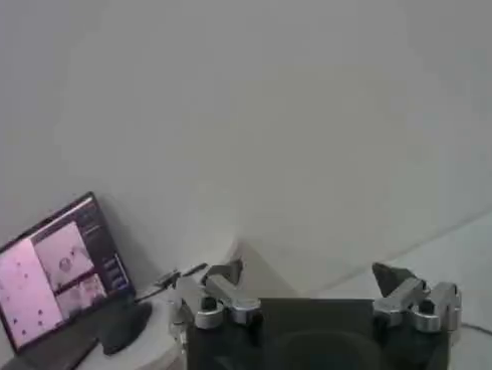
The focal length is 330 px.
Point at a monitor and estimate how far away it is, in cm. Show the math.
Location: (56, 272)
Opposite edges: (31, 228), (76, 317)
Span in the image = sqrt((76 - 31)**2 + (317 - 228)**2) = 100 px
Real span ~ 23.0 cm
Distance = focal length * real span / span in the image = 330 * 23.0 / 100 = 75.9 cm
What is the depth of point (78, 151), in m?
0.707
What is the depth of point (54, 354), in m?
0.674
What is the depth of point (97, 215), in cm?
71.5
